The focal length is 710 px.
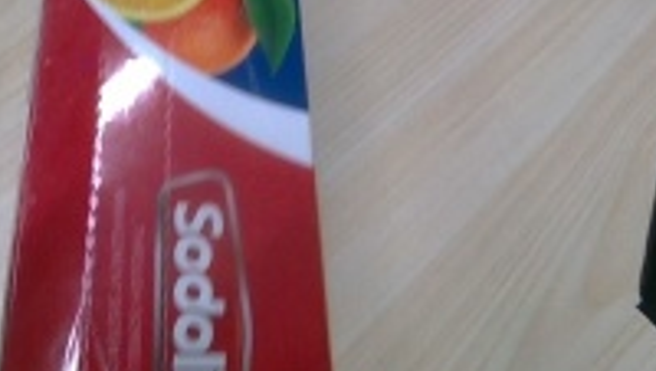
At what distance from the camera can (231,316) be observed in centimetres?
11.3

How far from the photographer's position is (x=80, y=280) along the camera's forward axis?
109mm

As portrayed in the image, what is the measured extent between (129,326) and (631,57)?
194mm

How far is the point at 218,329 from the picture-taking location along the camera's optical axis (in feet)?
0.368

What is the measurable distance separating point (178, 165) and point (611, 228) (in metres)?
0.140

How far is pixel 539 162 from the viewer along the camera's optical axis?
0.700 feet

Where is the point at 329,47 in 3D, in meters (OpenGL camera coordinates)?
(0.000, 0.040, -0.206)

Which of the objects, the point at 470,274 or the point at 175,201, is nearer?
the point at 175,201

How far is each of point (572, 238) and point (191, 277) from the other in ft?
0.421

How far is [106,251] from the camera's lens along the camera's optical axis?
0.111m

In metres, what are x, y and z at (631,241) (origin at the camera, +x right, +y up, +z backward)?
(0.084, -0.015, -0.213)

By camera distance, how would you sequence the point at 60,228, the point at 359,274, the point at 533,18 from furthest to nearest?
the point at 533,18
the point at 359,274
the point at 60,228

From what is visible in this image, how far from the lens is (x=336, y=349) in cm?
17.4

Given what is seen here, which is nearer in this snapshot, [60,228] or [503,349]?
[60,228]

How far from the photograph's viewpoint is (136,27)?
4.97 inches

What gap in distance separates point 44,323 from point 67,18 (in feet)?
0.180

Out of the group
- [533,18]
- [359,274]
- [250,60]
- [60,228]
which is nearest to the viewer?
[60,228]

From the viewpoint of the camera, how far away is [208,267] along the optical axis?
0.115 m

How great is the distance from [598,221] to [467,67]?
5.7 cm

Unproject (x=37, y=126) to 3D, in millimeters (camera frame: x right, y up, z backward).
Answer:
(-50, 10, -118)

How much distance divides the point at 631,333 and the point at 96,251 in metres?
0.150

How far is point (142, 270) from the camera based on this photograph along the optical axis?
0.111 m
